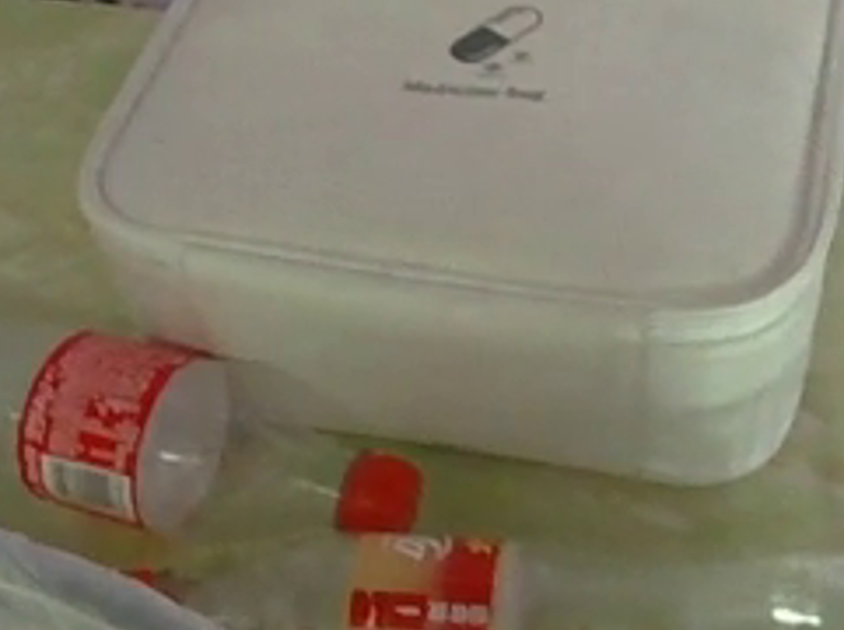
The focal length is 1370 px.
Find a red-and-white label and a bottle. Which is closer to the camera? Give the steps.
Red-and-white label: at (422, 596), depth: about 39.3 cm
Bottle: at (117, 425), depth: about 44.1 cm
Depths: 39.3 < 44.1
Closer: red-and-white label
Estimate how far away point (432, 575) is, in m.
0.40
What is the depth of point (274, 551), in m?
0.45
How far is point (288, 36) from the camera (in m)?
0.51
